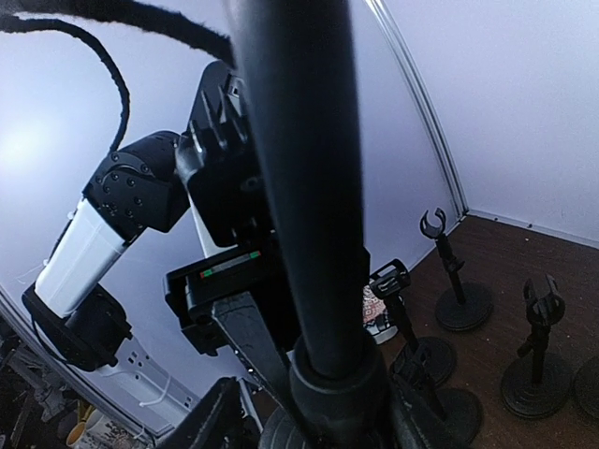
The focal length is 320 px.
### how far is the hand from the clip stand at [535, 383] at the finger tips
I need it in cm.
43.8 centimetres

